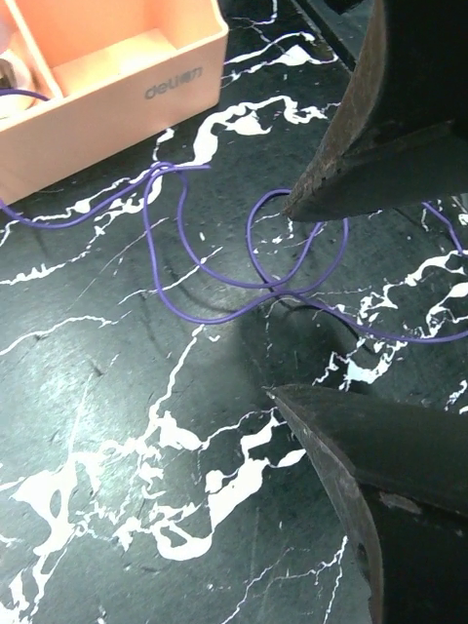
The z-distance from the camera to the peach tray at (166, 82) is 188 mm.
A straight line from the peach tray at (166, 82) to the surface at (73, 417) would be 151 mm long.
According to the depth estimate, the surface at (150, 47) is 229 mm from the camera.
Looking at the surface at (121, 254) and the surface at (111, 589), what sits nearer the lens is the surface at (111, 589).
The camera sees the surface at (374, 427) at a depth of 110 mm.
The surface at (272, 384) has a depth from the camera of 183 mm.
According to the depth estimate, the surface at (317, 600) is 160 mm from the camera.
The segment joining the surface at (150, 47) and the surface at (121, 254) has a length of 127 mm.
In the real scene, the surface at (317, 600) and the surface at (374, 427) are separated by 93 mm, point to point.
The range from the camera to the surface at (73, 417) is 168 mm.
